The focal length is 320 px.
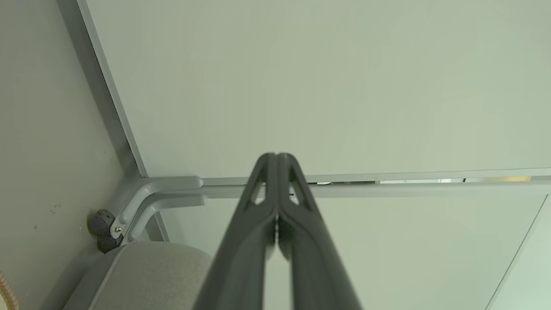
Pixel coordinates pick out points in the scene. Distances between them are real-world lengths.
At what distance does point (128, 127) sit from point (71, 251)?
0.328 meters

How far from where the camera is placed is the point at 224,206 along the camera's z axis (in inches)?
38.97

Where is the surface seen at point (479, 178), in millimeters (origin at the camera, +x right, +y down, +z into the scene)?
(577, 68, 922)

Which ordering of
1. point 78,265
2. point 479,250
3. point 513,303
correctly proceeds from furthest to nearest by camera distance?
point 513,303, point 479,250, point 78,265

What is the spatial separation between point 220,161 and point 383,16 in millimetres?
539

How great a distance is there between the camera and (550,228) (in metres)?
0.990

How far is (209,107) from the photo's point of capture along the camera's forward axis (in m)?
0.798

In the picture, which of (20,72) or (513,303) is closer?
(20,72)

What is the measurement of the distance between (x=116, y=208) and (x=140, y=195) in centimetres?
8.6

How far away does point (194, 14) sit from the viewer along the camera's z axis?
671 mm

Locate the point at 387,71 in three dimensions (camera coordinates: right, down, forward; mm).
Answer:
(253, -189, 727)

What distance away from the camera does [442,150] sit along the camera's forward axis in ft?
2.775

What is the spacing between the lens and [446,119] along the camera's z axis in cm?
79.1

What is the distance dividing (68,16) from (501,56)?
0.976 m

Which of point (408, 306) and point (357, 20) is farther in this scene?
point (408, 306)

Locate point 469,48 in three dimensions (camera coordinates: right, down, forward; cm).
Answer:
(41.6, -22.9, 68.6)

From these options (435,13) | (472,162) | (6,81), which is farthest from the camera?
(472,162)

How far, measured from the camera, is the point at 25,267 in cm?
59.3

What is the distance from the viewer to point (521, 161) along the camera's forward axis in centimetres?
85.4

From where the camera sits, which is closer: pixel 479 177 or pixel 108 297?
pixel 108 297

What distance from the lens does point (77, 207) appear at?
0.741 metres

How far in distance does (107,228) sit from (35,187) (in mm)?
212

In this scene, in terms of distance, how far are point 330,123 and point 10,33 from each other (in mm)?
693
